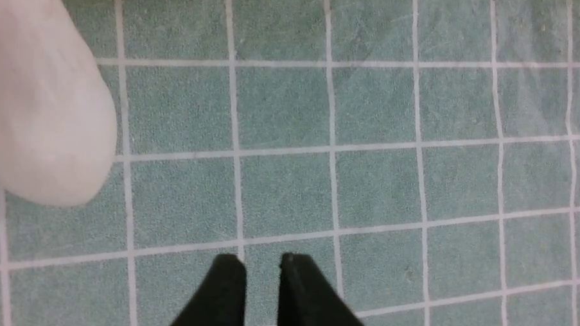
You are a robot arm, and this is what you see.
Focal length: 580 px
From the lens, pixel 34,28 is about 7.0 inches away.
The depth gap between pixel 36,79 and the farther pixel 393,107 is 4.3 inches.
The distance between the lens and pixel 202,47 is 9.8 inches.
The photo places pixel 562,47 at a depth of 12.8 inches.
